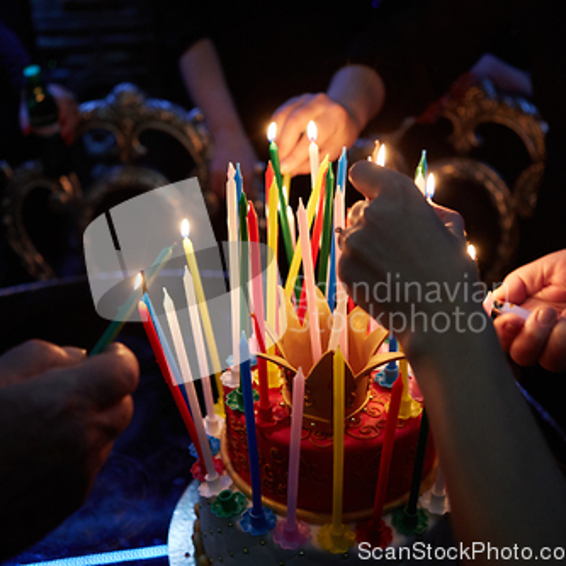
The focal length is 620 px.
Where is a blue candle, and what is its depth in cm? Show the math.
Location: (250, 425)
Opposite edges: (242, 333), (259, 514)
Size in the image = sqrt((259 - 242)^2 + (514 - 333)^2) = 182 px
Actual size: about 13.3 cm
Distance from the camera = focal length * actual size / size in the image = 620 * 13.3 / 182 = 45.3 cm
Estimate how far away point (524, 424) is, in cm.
42.2
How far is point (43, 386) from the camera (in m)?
0.432
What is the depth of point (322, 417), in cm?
53.0
